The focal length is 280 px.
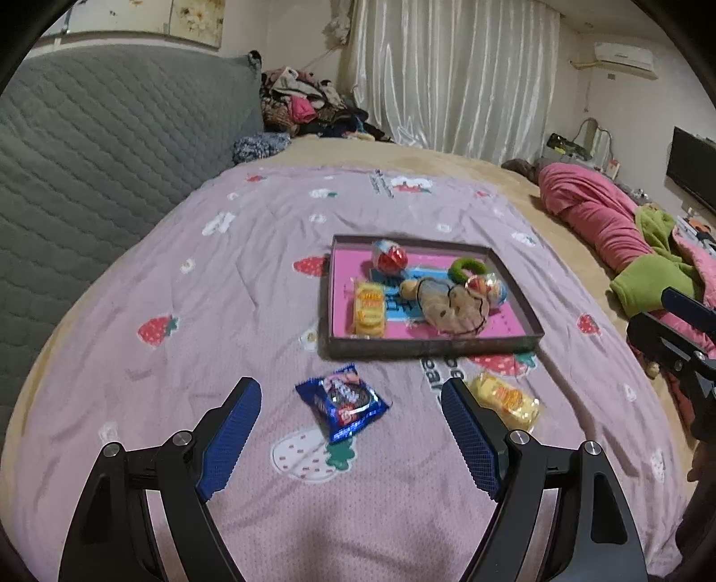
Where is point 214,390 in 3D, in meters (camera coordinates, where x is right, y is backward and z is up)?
(-0.149, -0.260, -0.090)

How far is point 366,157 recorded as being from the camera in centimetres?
108.0

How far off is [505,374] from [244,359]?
0.323 m

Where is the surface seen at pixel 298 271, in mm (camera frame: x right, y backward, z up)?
(-88, -432, 56)

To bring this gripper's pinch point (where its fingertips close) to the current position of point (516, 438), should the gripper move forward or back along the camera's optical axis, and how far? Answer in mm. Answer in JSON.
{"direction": "back", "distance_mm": 61}

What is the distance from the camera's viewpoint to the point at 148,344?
281 mm

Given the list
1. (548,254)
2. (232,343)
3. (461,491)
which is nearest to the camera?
(461,491)

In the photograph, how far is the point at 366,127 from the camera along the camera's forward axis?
73.54 inches

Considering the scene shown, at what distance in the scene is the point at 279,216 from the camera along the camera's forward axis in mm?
553

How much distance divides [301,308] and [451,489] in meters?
0.287

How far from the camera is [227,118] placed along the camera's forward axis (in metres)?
0.913

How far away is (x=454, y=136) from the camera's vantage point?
2188 millimetres

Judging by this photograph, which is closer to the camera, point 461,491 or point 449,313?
point 461,491

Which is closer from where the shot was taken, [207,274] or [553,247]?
[207,274]

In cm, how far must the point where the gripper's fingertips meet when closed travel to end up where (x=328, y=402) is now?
13.4

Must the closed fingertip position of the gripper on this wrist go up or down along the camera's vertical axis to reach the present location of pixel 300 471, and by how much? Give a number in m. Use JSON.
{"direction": "down", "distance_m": 0.112}

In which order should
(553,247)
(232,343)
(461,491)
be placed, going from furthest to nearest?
1. (553,247)
2. (232,343)
3. (461,491)

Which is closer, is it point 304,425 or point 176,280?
point 304,425

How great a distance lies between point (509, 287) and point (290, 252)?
0.387 m

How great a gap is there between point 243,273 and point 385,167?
79.1 centimetres

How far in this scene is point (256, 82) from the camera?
114.2cm

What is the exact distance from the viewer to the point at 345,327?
353 mm

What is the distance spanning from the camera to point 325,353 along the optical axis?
12.81 inches

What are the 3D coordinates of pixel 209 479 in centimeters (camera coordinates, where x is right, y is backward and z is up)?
(-4.2, -6.1, -5.0)

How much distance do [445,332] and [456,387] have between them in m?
0.231

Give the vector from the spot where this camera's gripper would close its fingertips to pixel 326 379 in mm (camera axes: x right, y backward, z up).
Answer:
(-27, -143, -39)

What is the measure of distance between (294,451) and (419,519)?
0.130m
